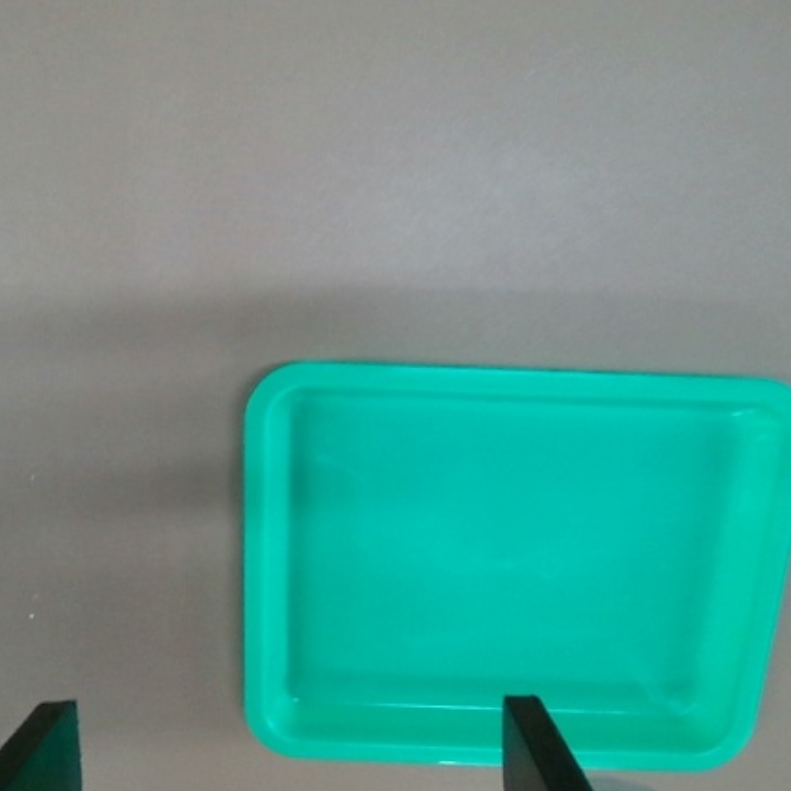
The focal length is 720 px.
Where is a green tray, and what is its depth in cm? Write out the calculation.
Position in the image: (472, 537)
Endpoints: (246, 557), (784, 577)
Size in the image = √((784 - 246)² + (577 - 557)²) = 538 px
True size ≈ 33.0 cm
Distance = focal length × true size / size in the image = 720 × 33.0 / 538 = 44.2 cm
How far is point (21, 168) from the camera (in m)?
0.409
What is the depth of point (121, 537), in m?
0.464
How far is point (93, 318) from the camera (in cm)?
43.0
